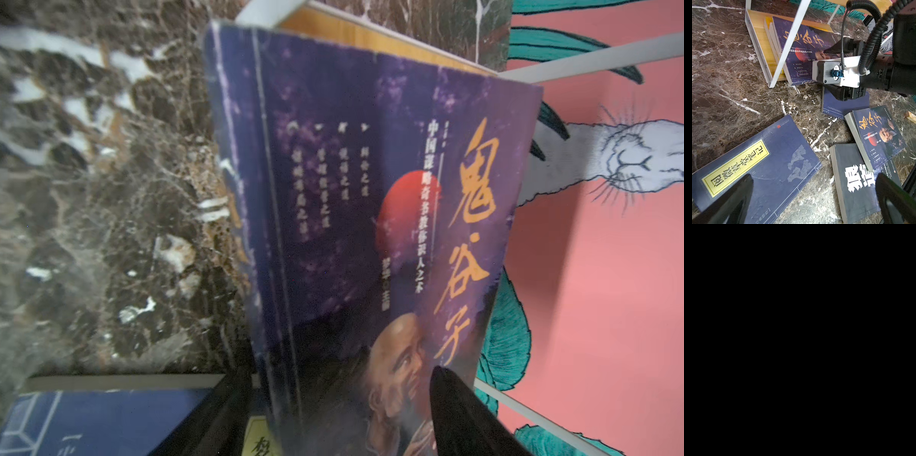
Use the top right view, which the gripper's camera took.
From the tips of the fingers, how far forward along the approach axis is the portrait book seen at [802, 50]? Report lengths in cm.
Answer:
26.3 centimeters.
Is the portrait book seen at [802, 50] higher or lower than the gripper's aim point in the wrist camera, and by what distance? Report lengths in cm.
Answer:
Up 6.8 centimeters.
Work out how far left or right the portrait book seen at [802, 50] is from the claw. Report lengths in cm.
Answer:
Left 2.1 centimeters.
